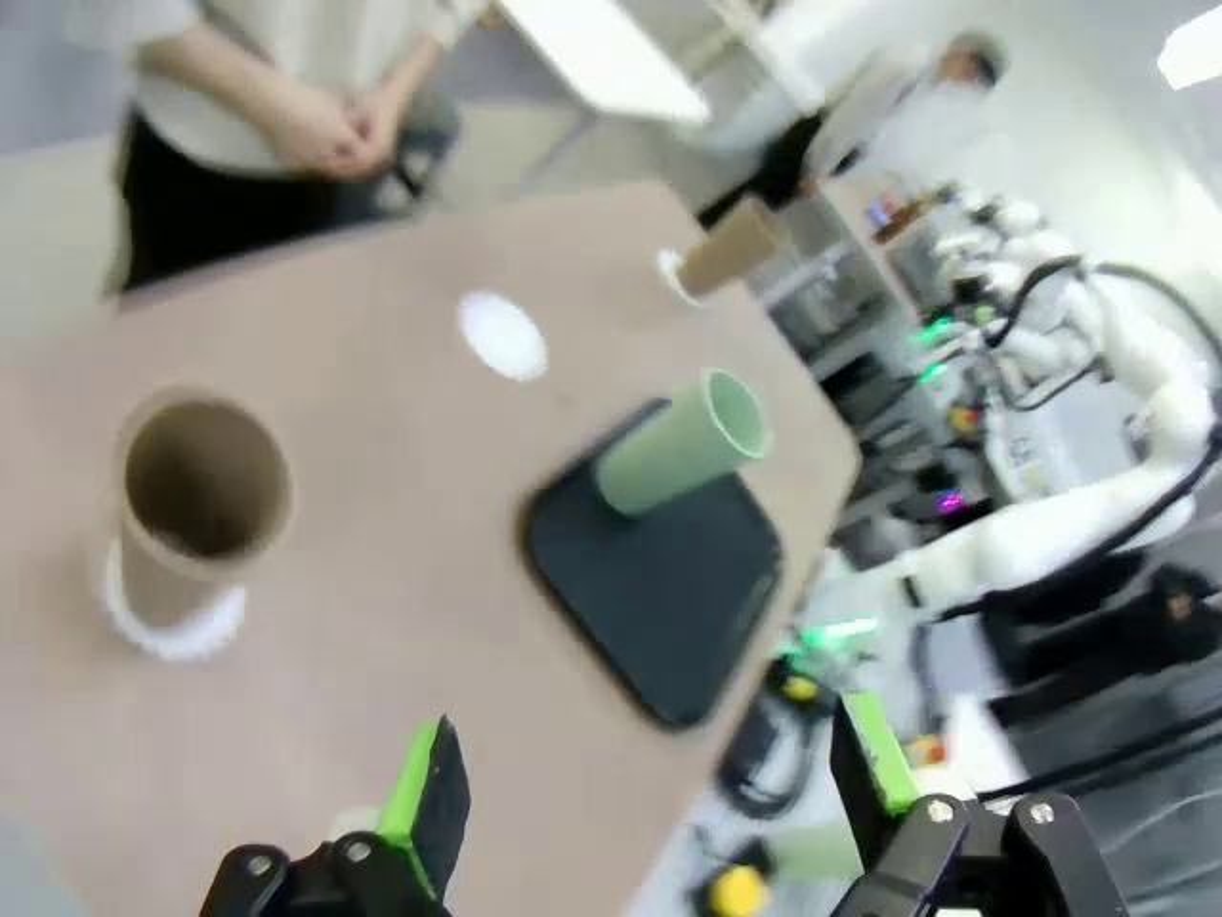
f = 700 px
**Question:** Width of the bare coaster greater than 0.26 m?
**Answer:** No

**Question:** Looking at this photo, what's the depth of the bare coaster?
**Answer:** Around 0.684 m

